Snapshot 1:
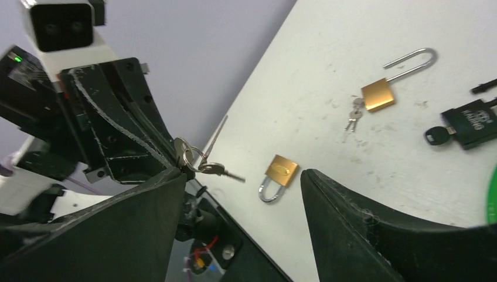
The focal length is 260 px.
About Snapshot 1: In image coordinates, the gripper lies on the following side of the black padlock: left.
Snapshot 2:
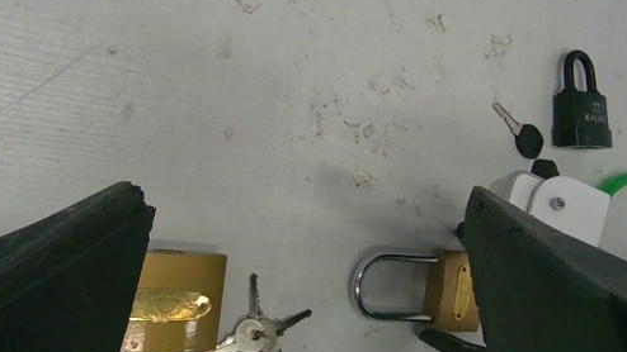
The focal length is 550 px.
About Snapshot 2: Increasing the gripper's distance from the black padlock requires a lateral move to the left.
